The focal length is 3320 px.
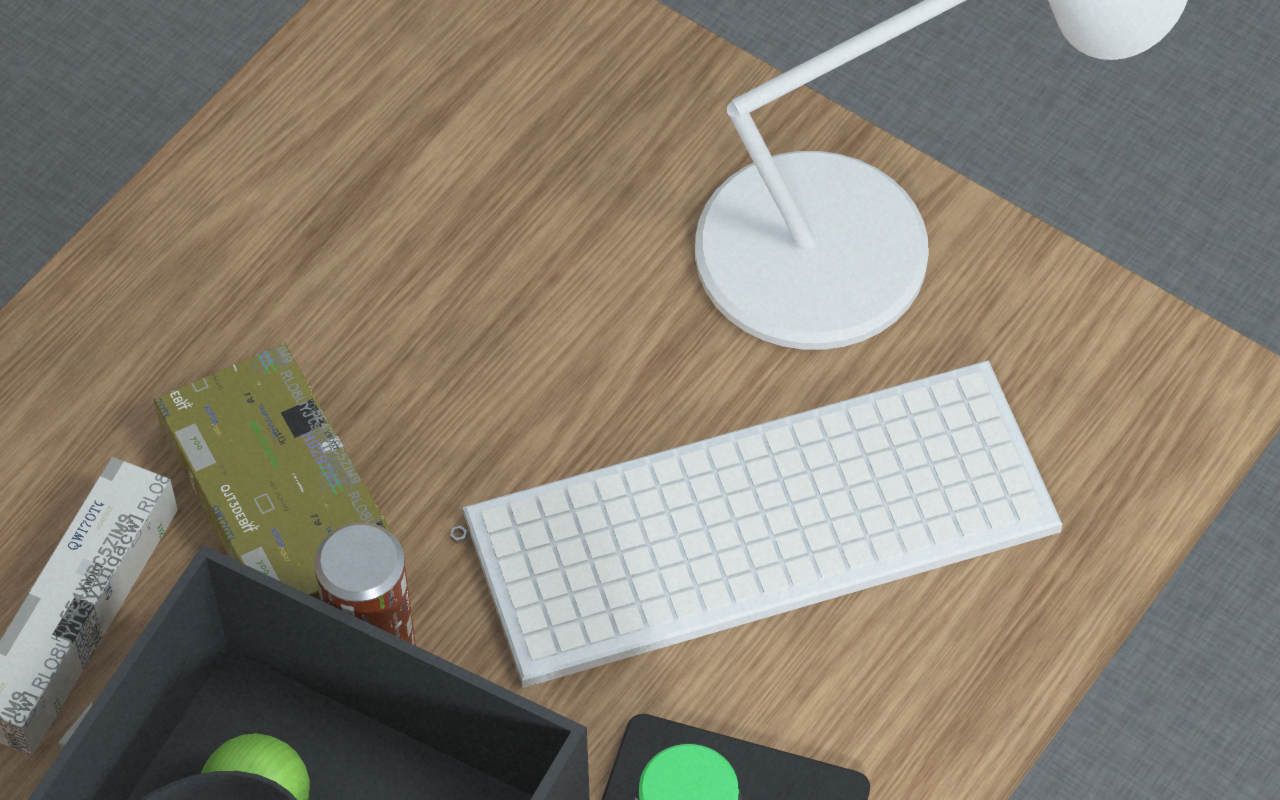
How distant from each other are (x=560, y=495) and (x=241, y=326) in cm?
25.6

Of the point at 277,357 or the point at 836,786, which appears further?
the point at 277,357

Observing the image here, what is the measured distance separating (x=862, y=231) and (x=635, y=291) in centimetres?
15.7

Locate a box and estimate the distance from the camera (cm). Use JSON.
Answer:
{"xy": [78, 597], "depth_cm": 204.9}

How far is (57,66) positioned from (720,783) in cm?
181.1

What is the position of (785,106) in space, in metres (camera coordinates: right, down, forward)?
(0.101, -0.203, 2.297)

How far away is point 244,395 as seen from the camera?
2.132m

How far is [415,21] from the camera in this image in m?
2.338

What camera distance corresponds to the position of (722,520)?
2.104 metres

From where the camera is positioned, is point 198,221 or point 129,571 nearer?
point 129,571

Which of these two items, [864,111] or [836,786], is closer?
[836,786]

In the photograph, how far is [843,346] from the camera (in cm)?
218.6

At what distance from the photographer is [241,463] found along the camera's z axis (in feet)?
6.907

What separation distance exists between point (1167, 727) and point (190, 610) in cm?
131.3

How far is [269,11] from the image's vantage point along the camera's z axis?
3.493 meters

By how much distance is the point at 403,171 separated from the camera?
226.9 cm

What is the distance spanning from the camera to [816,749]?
203.7 centimetres

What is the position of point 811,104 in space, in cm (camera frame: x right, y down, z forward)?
(11.9, -20.4, 229.8)
